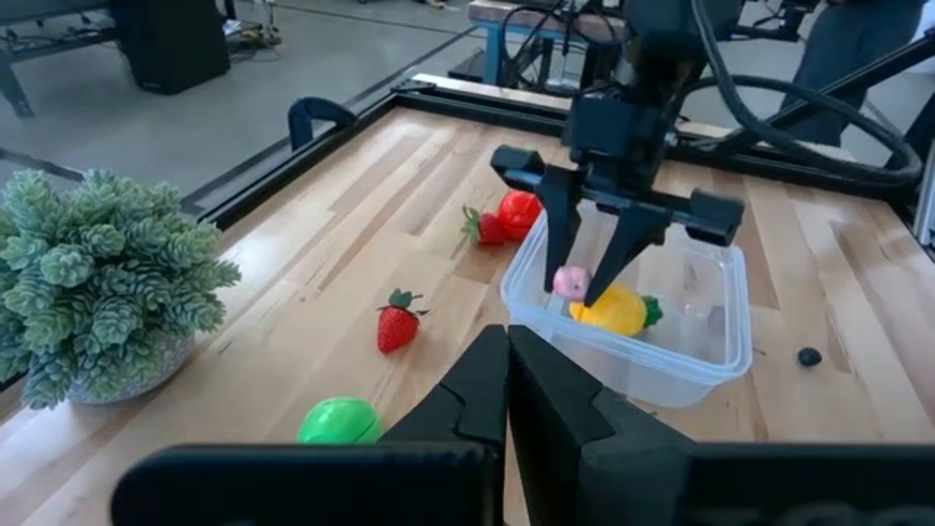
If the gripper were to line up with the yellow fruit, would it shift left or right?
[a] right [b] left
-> a
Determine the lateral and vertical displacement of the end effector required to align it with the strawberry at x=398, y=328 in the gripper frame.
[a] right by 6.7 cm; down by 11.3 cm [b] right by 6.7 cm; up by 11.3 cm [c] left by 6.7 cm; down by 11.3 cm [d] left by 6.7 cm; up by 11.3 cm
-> c
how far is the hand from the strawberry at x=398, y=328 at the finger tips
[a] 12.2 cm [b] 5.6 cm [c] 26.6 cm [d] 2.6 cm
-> c
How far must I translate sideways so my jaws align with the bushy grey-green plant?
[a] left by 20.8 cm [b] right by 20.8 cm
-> a
